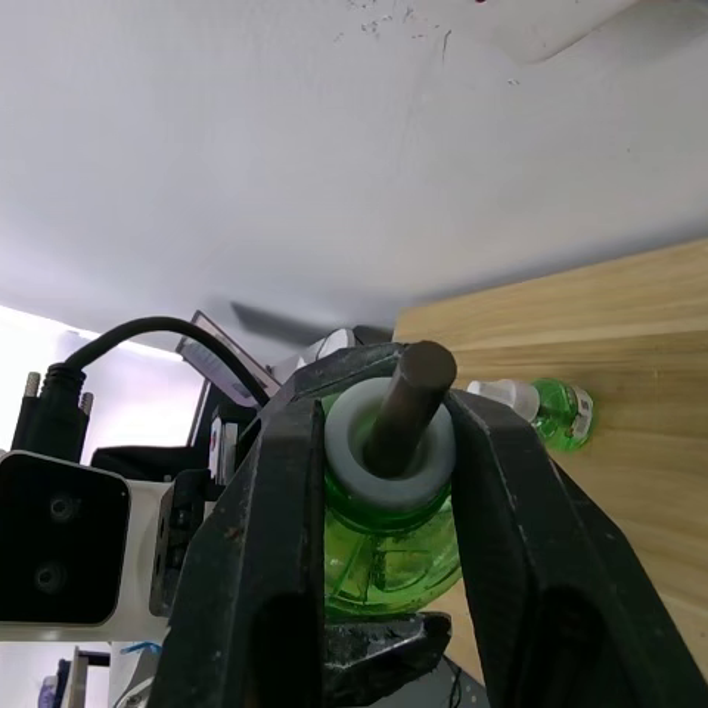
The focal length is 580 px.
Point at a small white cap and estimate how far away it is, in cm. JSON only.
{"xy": [518, 391], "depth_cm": 35.4}
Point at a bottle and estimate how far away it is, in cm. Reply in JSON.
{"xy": [558, 409], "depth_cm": 35.6}
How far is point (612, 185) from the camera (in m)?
0.315
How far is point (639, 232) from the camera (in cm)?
36.3
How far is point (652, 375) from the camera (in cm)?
33.3
